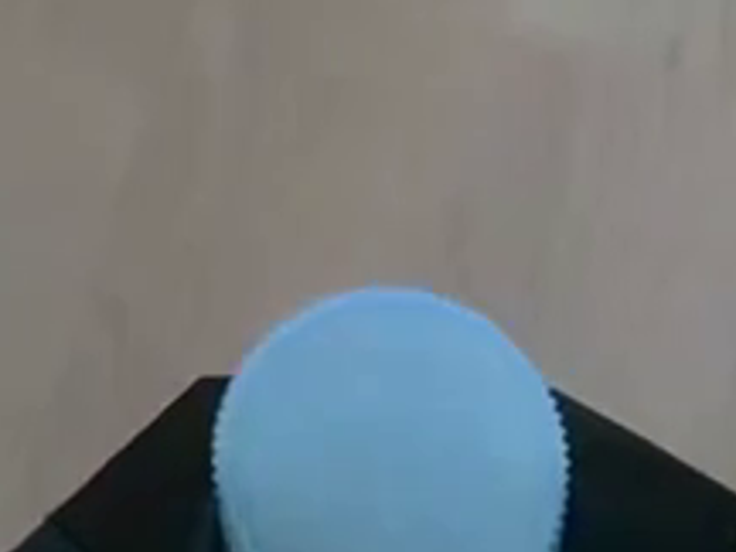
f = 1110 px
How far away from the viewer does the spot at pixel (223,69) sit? Roughly 0.162 metres
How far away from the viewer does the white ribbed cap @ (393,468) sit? Roughly 0.082 metres
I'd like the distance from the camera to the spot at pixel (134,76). Roughly 0.160 metres
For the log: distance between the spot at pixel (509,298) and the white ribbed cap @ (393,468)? Roughly 0.081 metres
